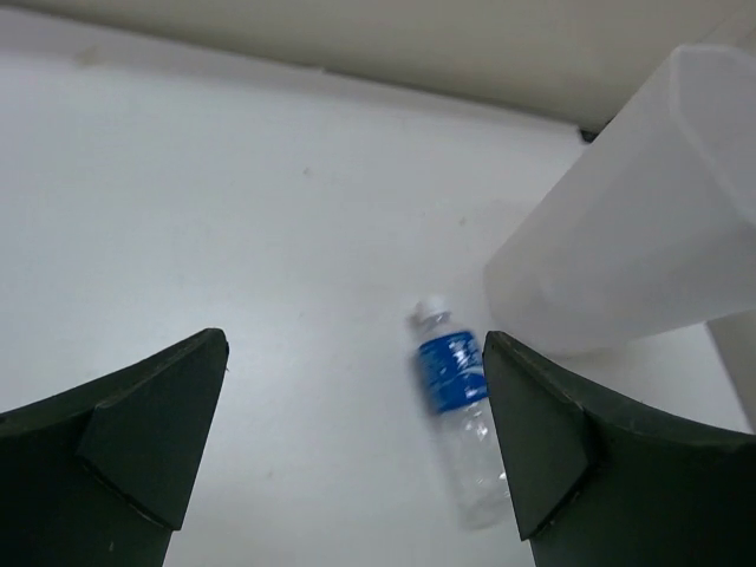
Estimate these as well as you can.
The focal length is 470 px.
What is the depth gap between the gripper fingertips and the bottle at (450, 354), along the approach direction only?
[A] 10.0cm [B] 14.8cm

[B] 14.8cm

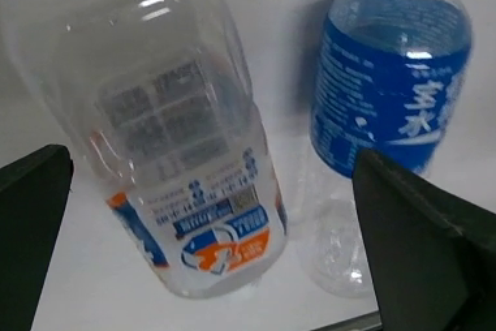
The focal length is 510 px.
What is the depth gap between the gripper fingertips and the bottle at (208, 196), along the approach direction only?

0.7cm

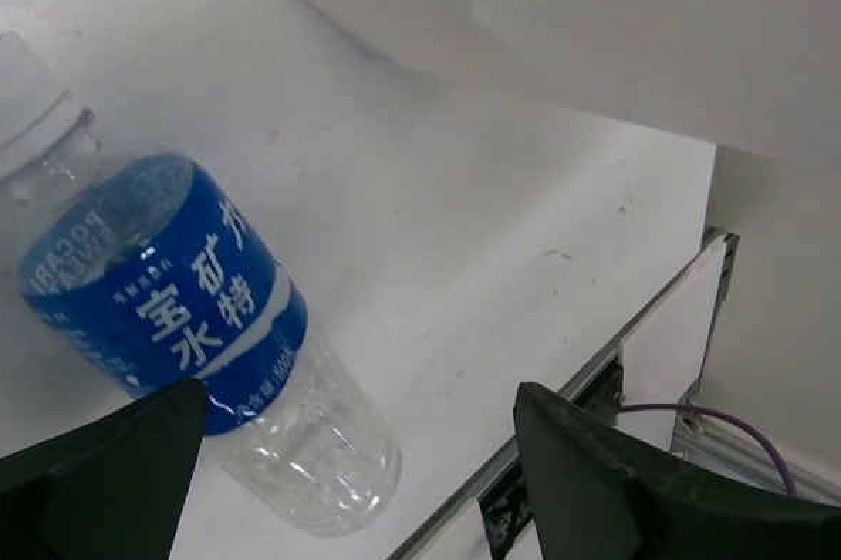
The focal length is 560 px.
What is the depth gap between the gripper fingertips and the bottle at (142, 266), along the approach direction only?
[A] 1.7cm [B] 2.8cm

[A] 1.7cm

